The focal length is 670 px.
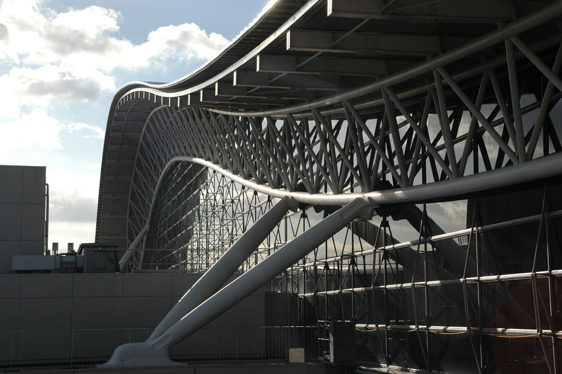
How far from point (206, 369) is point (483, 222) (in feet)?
32.8

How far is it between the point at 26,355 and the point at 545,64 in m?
19.8

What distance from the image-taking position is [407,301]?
2025 cm

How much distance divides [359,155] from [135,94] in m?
29.6

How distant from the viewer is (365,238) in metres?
23.5

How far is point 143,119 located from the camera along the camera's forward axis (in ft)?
187

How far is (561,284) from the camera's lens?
46.9 feet

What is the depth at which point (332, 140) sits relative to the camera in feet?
74.4

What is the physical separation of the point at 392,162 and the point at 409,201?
2.45m

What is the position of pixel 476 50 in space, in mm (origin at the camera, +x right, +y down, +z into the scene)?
(4378, -3052, 14992)

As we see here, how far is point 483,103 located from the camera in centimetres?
1767

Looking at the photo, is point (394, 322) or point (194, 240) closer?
point (394, 322)

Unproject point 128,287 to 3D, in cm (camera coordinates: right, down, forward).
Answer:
(-635, 419, 2789)

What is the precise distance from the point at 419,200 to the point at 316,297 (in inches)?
388

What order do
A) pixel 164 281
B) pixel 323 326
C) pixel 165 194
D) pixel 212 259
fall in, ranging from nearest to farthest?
pixel 323 326 → pixel 164 281 → pixel 212 259 → pixel 165 194

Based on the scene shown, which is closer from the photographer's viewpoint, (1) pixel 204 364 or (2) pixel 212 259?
(1) pixel 204 364

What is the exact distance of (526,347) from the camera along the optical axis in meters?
15.1

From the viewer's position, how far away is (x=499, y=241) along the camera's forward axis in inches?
648

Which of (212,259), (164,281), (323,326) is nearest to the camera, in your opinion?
(323,326)

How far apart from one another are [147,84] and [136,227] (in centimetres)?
3193

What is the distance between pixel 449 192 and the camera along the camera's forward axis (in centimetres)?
1722

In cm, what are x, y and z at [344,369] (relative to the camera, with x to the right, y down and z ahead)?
(197, 569, 2088)

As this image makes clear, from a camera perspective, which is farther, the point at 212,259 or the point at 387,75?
the point at 212,259
